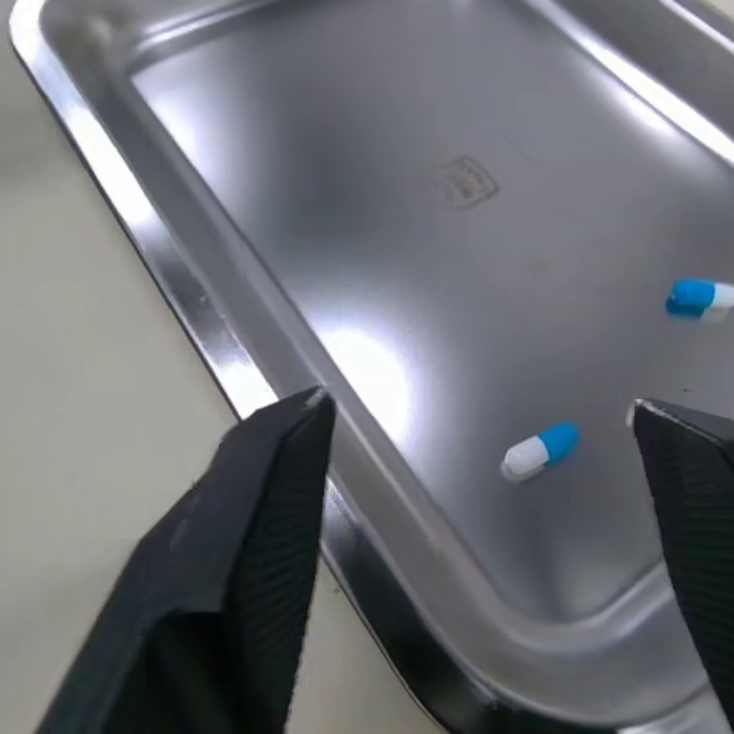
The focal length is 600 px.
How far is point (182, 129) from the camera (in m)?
0.211
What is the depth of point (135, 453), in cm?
15.7
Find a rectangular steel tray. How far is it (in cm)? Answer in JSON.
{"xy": [433, 210], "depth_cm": 19.9}
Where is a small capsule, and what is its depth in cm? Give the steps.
Position in the image: (552, 444)
Endpoints: (501, 472), (577, 432)
Size in pixels = sqrt((577 - 501)^2 + (472 - 432)^2) = 86 px
Real size: about 2.3 cm
Distance from the camera = focal length * real size / size in pixels = 600 * 2.3 / 86 = 16.0 cm
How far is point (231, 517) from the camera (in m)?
0.064
